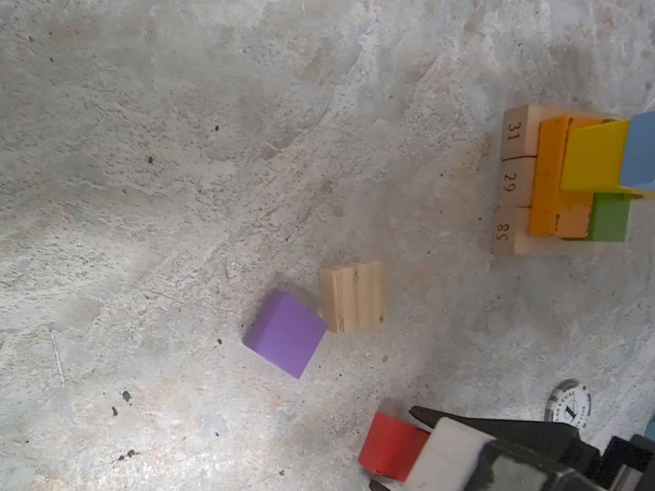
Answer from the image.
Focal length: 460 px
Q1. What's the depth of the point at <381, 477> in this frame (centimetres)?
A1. 26.1 centimeters

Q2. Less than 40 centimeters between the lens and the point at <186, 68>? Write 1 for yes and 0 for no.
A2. 1

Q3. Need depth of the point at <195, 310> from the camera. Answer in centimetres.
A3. 20.4 centimeters

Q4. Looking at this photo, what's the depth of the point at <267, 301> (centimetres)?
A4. 21.9 centimeters

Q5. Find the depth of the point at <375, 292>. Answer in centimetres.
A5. 24.0 centimeters

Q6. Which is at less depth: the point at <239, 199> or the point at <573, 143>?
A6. the point at <239, 199>

